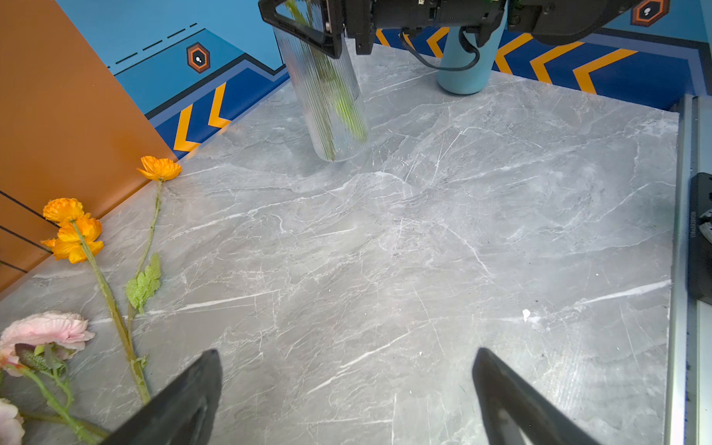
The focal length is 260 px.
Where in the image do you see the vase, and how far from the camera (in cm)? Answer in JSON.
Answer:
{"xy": [332, 110], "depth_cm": 31.8}

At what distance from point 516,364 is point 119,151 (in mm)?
641

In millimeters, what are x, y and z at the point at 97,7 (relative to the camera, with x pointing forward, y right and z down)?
(335, -356, -278)

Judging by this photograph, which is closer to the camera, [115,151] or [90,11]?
[90,11]

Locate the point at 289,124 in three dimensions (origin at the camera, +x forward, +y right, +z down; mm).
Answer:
(515, -137, -187)

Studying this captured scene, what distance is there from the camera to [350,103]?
32.6 cm

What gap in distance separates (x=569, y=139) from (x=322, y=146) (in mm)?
416

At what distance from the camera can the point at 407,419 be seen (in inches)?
10.06

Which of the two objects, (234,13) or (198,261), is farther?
(234,13)

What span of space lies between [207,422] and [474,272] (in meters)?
0.315

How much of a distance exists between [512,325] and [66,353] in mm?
514

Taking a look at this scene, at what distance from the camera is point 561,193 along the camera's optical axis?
0.385 m

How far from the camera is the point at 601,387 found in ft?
0.859

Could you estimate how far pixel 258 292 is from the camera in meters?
0.331

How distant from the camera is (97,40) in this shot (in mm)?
348

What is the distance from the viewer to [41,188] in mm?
365

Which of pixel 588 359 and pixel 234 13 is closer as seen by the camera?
pixel 588 359

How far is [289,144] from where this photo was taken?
482 mm
